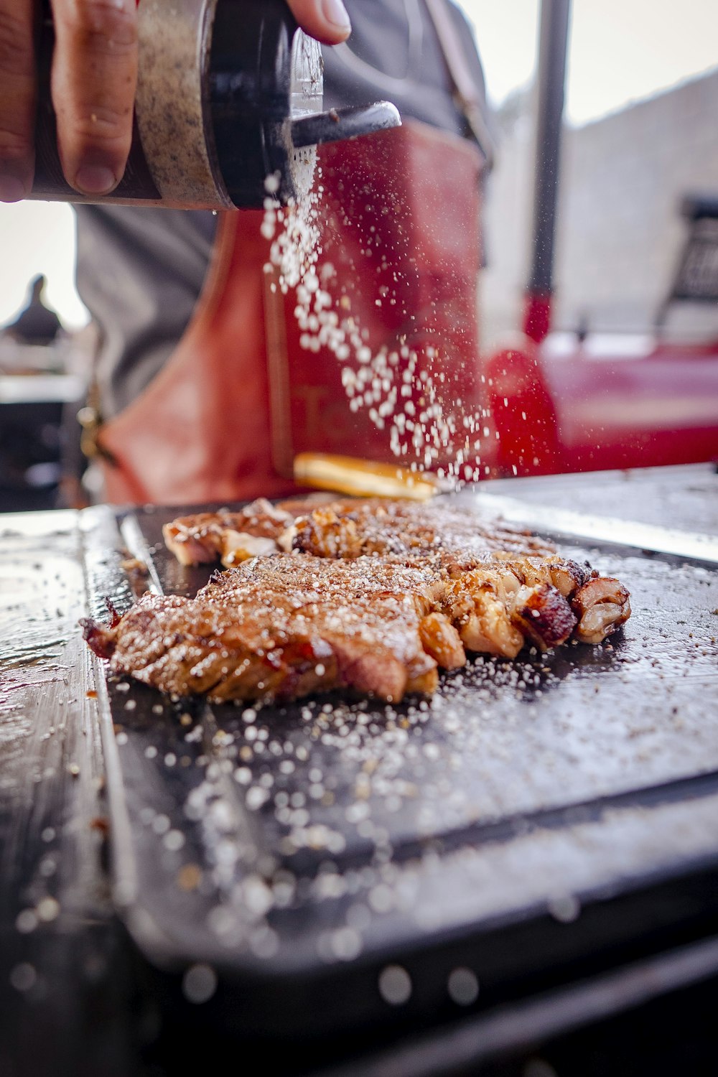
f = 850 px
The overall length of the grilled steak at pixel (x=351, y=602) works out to 22.4 cm.
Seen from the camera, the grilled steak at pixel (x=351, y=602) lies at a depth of 35.5 cm.
